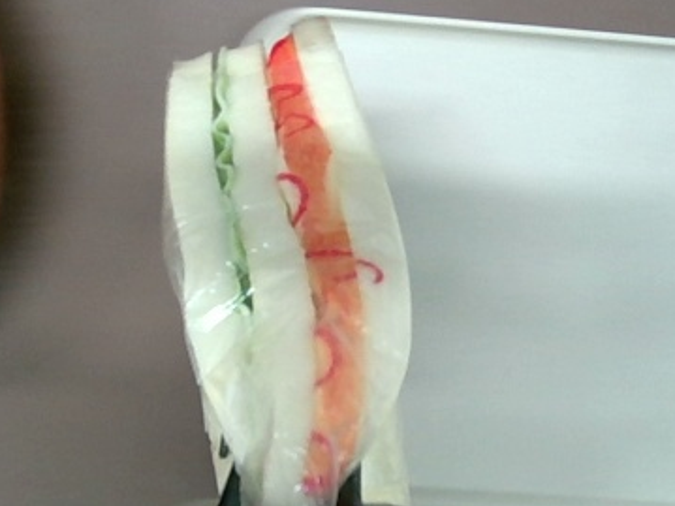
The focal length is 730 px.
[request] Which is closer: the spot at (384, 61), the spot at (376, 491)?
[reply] the spot at (376, 491)
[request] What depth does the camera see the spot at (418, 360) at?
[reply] 14.9in
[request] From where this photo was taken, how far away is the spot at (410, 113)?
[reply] 13.5in
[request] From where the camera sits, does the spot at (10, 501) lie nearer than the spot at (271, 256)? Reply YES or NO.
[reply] NO
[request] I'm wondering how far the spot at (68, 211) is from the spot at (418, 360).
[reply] 7.5in
